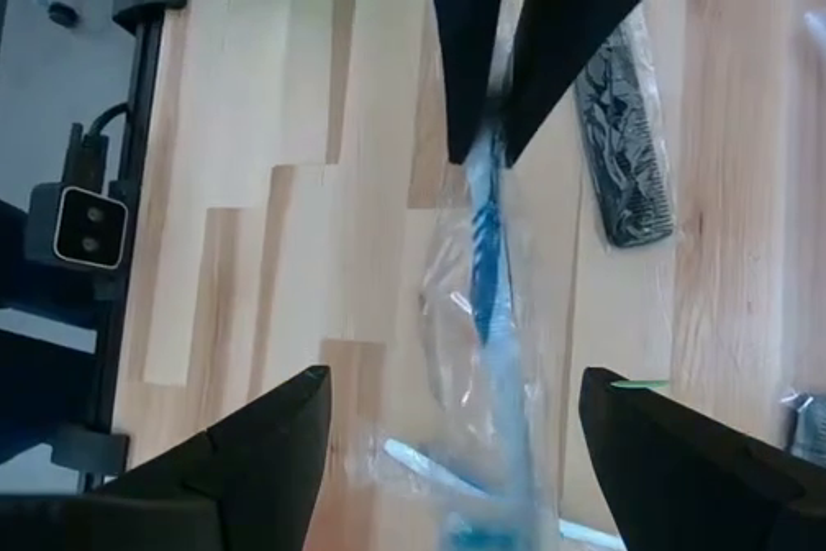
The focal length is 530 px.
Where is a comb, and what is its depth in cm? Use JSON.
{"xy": [626, 173], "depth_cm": 25.7}
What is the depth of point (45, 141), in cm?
153.8
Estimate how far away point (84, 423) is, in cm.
33.9
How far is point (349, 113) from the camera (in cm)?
30.7
